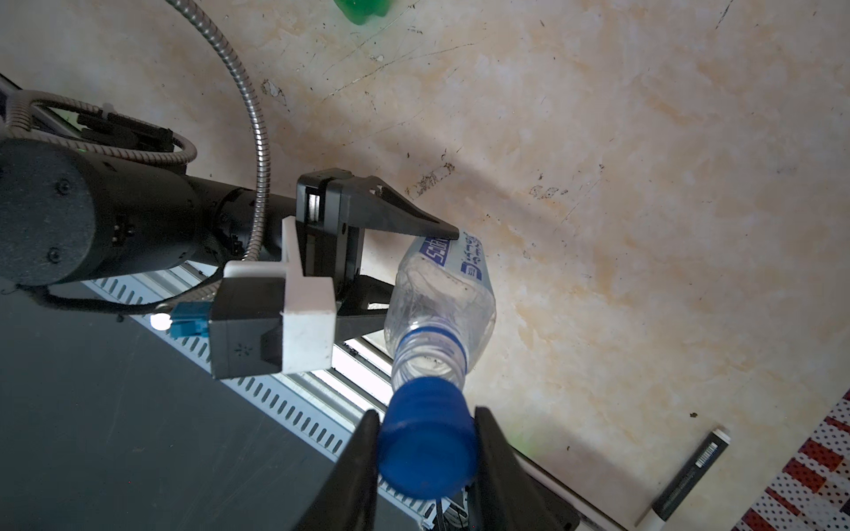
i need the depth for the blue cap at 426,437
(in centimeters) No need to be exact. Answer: 8
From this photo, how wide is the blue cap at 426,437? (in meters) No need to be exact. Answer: 0.03
